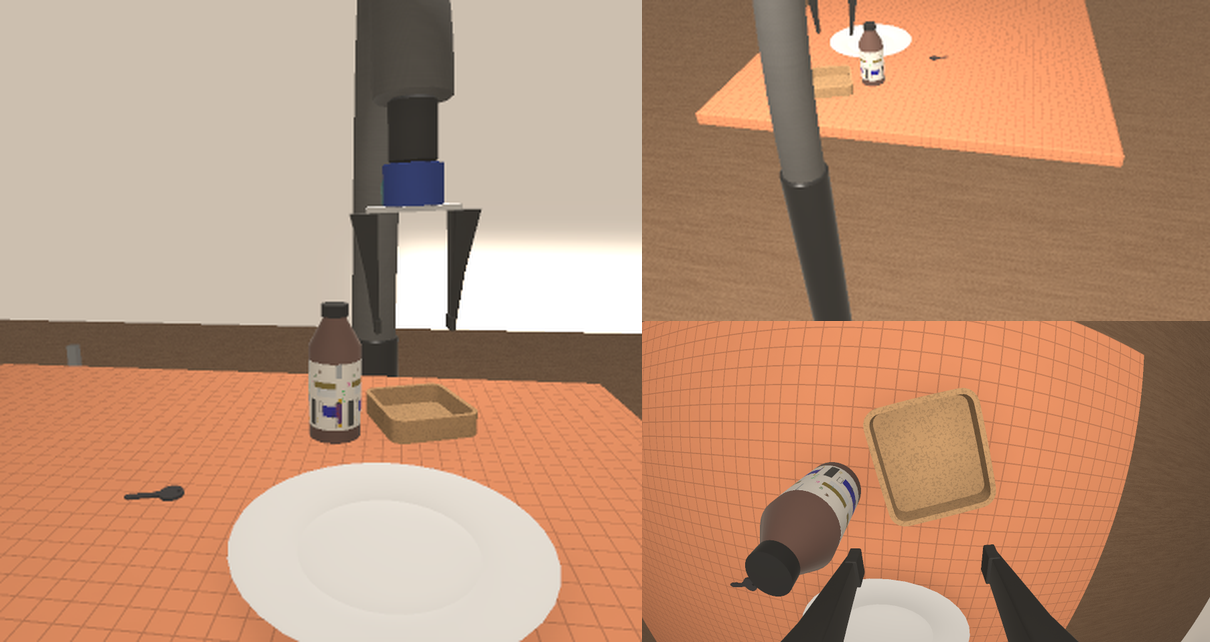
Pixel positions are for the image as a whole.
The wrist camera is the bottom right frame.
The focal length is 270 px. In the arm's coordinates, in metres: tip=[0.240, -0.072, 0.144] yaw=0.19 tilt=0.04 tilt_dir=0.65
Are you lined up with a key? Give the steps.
Key: pixel (745, 584)
Where the gripper would land: (916, 495)
Error right in the image ≈ -0.242 m
Error up in the image ≈ -0.125 m
Image right, in the arm's axes = (cos(yaw), sin(yaw)) = (cos(0.19), sin(0.19)) = (0.982, 0.189)
Image up, in the arm's axes = (-sin(yaw), cos(yaw)) = (-0.189, 0.982)
Move = error right × image right + error up × image up = -0.242 × (0.982, 0.189) + (-0.125) × (-0.189, 0.982) = (-0.214, -0.168) m
Target = tip + move = (0.240, -0.072) + (-0.214, -0.168) = (0.026, -0.240) m
Distance to move = √((-0.214)² + (-0.168)²) = 0.272 m
Lined up (within 0.02 m)? 0.272 ≥ 0.02, so no
